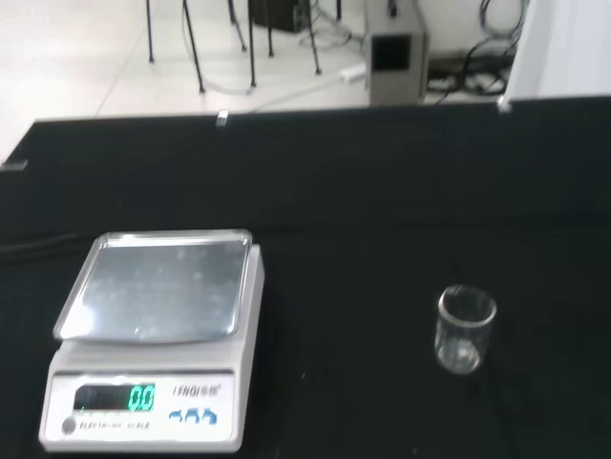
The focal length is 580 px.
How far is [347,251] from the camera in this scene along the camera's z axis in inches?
29.66

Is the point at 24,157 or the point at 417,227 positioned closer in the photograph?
the point at 417,227

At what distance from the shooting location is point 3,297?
2.354 feet

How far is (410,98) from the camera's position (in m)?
2.444

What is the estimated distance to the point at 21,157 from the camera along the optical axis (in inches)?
38.05

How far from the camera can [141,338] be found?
0.571 meters

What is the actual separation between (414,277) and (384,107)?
433mm

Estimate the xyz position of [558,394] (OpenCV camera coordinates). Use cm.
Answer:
(24.5, 16.1, 57.8)

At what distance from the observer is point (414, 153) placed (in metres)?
0.925

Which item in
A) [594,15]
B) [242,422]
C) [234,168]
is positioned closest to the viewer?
[242,422]

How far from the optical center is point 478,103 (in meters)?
1.037

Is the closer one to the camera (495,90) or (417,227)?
(417,227)

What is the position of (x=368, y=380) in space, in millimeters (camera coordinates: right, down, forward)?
(61, 154, 601)

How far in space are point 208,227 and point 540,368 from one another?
1.481ft

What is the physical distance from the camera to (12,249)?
31.05 inches

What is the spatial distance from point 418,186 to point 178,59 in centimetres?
244.6

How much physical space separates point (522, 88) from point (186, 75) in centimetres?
162.0

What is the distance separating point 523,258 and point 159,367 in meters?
0.453

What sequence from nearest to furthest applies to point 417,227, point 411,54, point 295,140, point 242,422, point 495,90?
point 242,422, point 417,227, point 295,140, point 411,54, point 495,90

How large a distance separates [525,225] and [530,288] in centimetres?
11.8

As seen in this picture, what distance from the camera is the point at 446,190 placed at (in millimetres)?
845

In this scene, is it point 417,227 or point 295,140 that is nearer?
point 417,227

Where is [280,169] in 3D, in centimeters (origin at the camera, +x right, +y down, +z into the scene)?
(-4.4, -9.5, 90.8)
